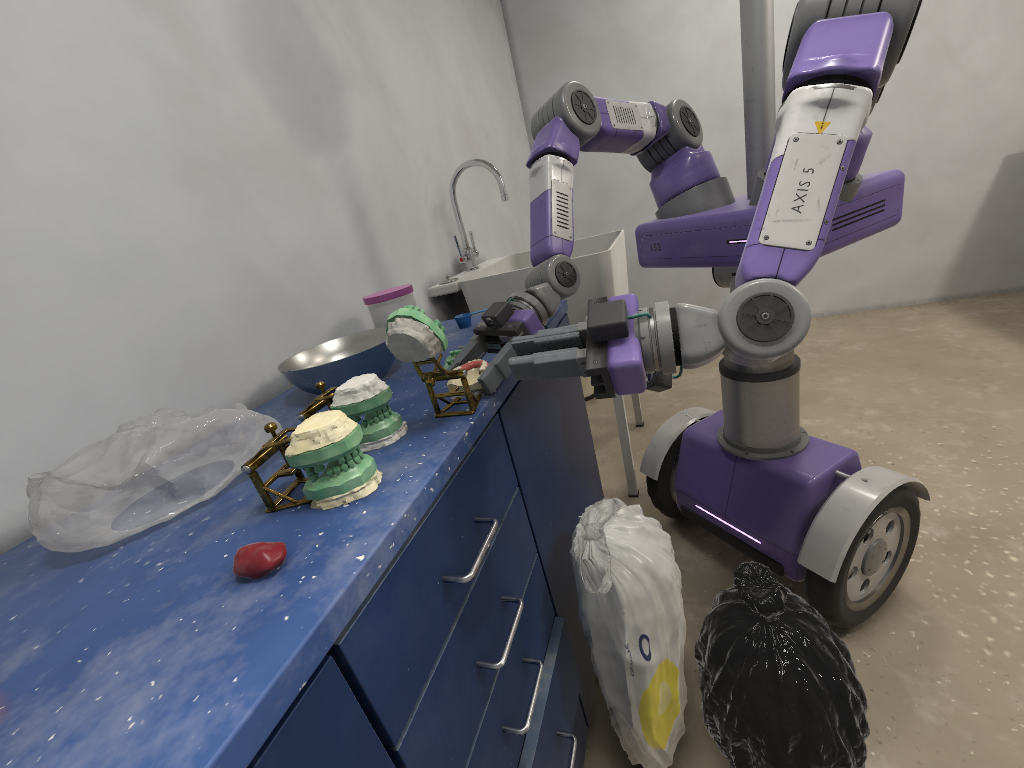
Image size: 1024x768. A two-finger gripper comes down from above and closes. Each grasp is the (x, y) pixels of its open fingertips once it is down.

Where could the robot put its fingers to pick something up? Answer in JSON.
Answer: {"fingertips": [[221, 570], [311, 553]]}

